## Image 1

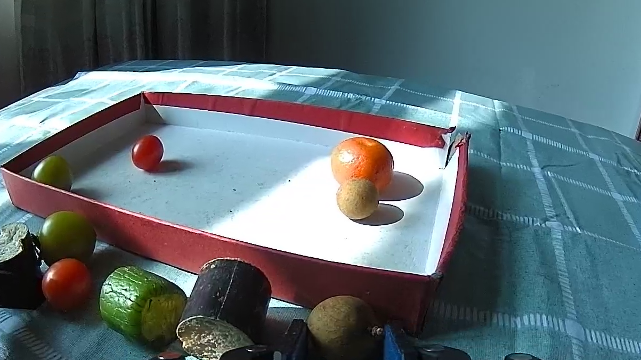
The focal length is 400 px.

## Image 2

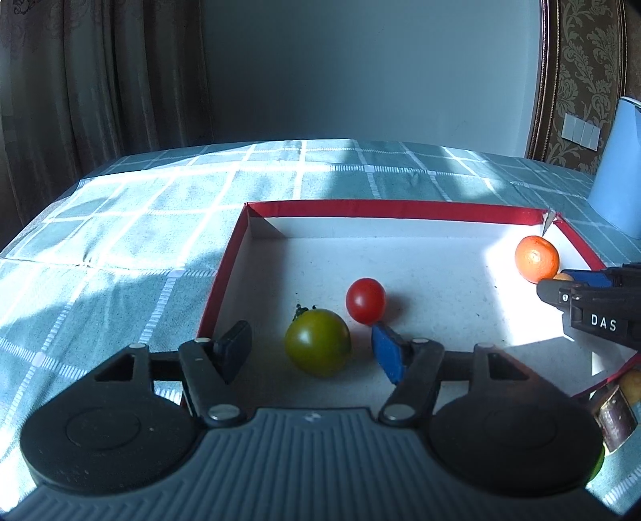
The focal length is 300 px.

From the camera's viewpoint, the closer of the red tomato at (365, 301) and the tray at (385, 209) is the red tomato.
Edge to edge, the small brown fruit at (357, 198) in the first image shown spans 2.6 cm.
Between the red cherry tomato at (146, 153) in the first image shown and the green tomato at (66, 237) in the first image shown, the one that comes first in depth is the green tomato.
